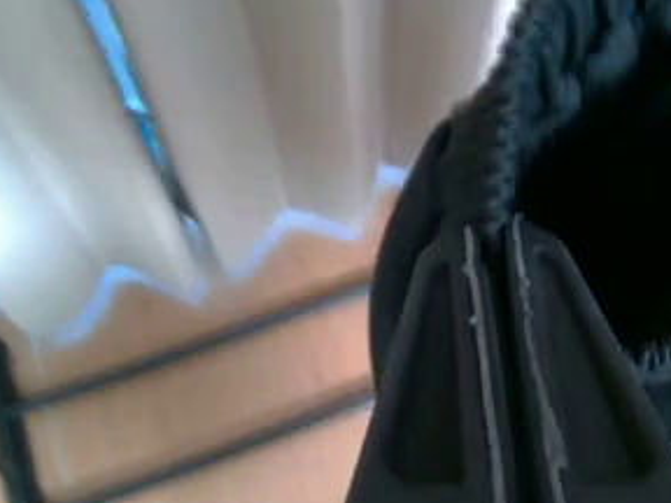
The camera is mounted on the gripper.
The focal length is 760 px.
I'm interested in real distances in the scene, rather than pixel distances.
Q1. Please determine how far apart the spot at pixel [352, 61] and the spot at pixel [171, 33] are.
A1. 22.3 cm

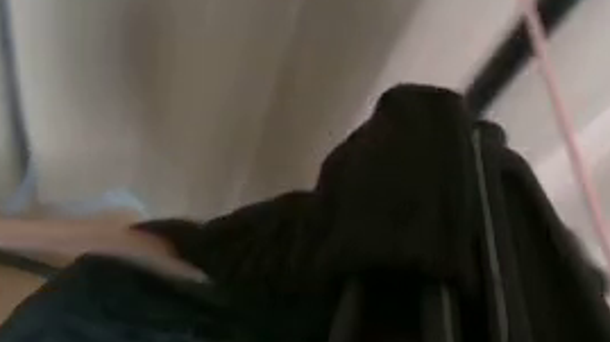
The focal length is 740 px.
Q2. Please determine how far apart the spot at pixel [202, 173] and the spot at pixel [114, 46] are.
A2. 23.1 cm

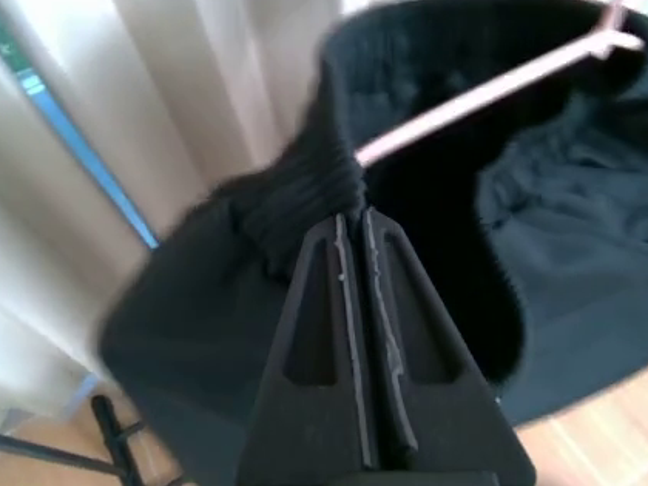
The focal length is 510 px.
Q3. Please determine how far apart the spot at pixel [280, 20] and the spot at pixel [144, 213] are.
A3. 37.0 cm

